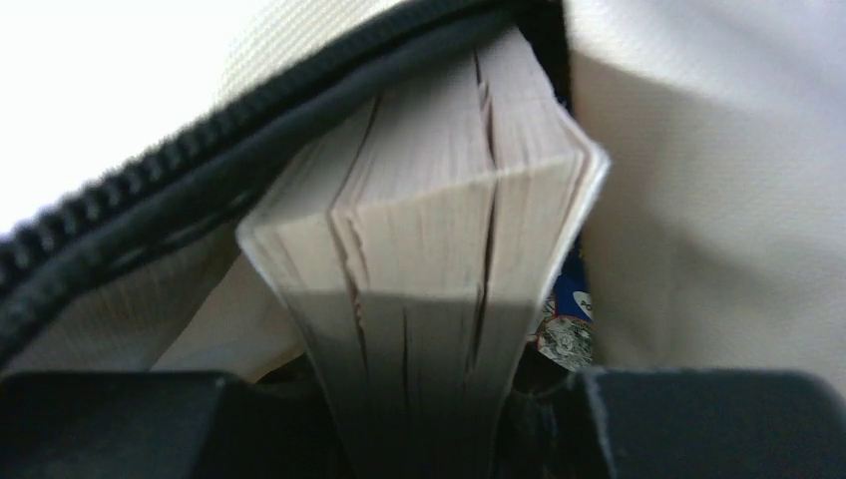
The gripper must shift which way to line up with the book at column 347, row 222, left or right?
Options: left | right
left
